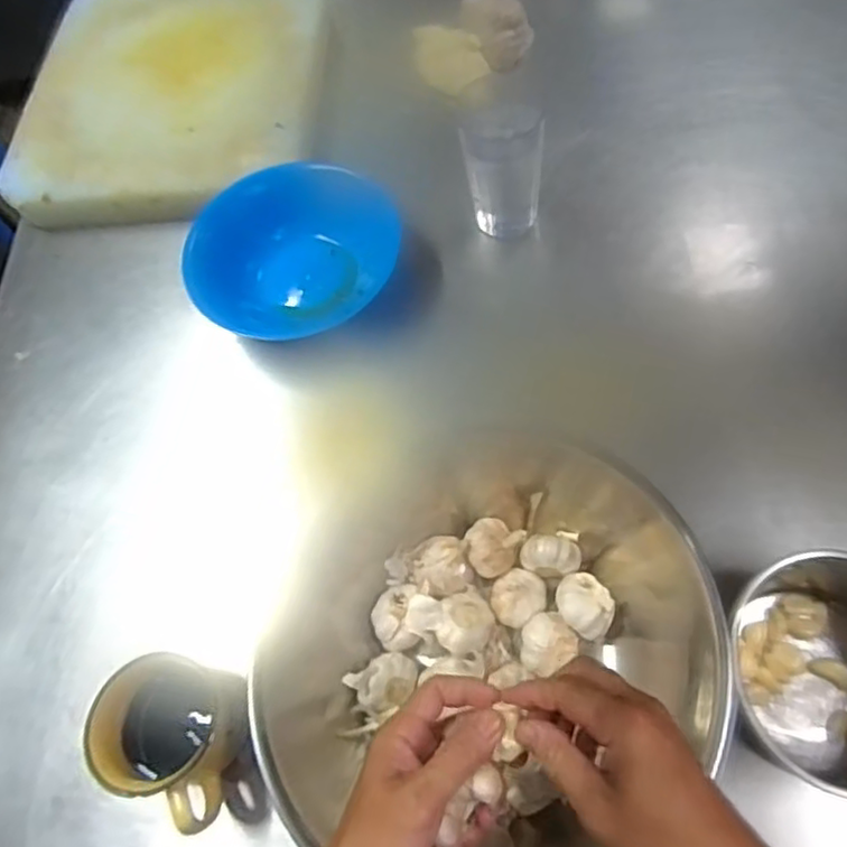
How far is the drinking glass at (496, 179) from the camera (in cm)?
74.6
